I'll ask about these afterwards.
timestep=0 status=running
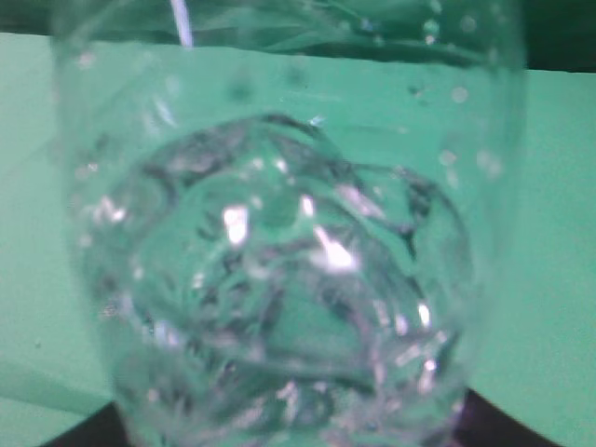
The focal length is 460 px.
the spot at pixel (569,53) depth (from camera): 0.398 m.
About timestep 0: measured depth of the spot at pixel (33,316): 0.188 m.
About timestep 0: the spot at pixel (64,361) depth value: 0.171 m.
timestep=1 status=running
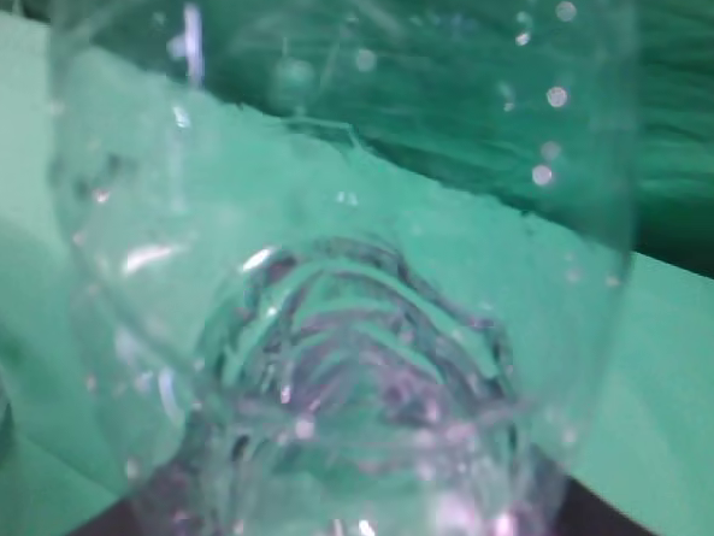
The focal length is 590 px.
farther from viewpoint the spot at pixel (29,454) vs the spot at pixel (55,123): The spot at pixel (55,123).
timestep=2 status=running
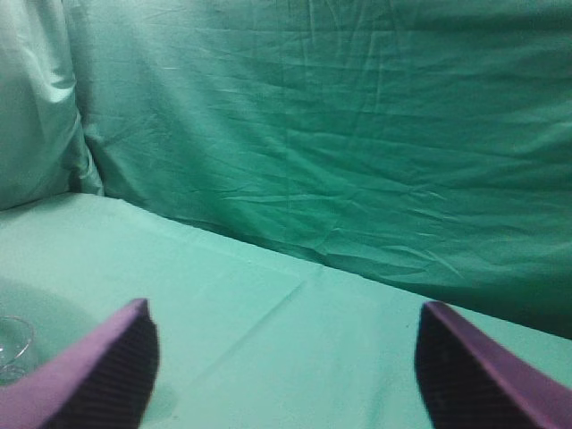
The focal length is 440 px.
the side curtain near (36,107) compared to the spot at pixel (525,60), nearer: The spot at pixel (525,60).
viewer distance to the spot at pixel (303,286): 0.557 m.
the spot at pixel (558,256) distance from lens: 0.461 m.
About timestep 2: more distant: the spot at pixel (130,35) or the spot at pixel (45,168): The spot at pixel (45,168).
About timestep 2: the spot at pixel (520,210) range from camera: 0.470 m.
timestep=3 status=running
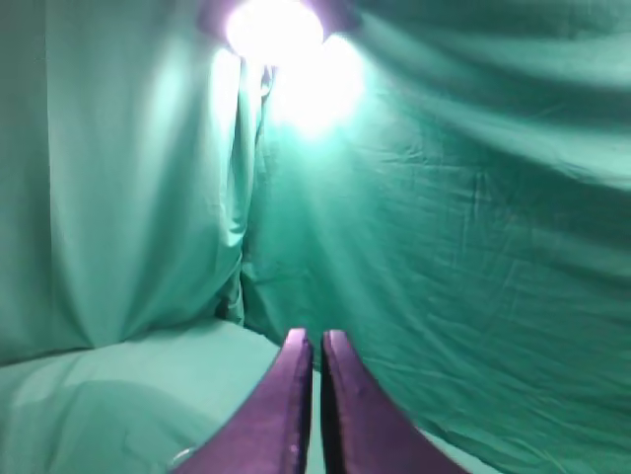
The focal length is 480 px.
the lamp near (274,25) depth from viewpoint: 0.858 m.
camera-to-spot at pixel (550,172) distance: 0.643 m.
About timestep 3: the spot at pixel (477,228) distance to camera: 0.721 m.
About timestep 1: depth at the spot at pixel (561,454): 0.354 m.
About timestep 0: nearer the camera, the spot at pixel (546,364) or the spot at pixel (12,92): The spot at pixel (546,364).
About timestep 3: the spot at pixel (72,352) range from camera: 0.927 m.
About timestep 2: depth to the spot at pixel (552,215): 0.455 m.
